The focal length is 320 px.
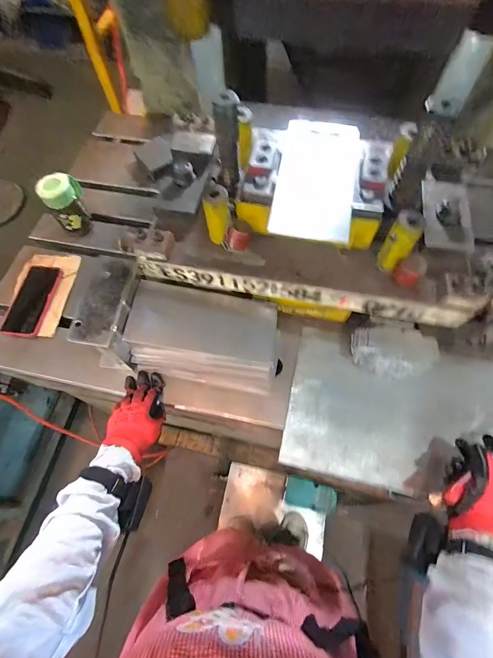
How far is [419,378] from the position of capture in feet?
1.947

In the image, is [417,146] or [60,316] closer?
[417,146]

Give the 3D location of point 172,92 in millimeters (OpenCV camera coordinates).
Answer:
(-204, -653, 892)

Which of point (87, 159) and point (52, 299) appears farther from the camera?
point (87, 159)

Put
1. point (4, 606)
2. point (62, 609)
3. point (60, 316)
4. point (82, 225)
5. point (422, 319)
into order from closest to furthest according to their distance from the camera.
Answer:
1. point (4, 606)
2. point (62, 609)
3. point (422, 319)
4. point (60, 316)
5. point (82, 225)

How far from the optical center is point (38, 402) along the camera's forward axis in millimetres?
1315

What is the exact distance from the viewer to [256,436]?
49.54 inches

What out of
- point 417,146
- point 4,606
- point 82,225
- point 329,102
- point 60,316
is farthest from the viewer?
point 329,102

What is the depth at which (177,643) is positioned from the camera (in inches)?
9.11

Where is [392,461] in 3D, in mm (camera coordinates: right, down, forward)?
(250, 227, 553)

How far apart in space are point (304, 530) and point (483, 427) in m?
0.864

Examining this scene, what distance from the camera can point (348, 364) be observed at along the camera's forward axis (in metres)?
0.622

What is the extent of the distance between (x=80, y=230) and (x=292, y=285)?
21.58 inches

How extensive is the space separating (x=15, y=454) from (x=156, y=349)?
1.051 meters

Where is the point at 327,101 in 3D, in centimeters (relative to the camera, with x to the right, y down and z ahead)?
(43.2, -120.5, 171.6)

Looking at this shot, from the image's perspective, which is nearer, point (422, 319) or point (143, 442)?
point (143, 442)

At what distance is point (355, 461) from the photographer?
0.558 meters

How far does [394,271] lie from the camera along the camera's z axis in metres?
0.537

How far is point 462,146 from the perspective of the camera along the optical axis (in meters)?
0.614

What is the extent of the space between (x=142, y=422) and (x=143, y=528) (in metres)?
1.035

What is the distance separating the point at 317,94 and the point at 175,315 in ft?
5.702

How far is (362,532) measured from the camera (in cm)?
126.3

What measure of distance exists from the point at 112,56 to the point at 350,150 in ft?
3.026
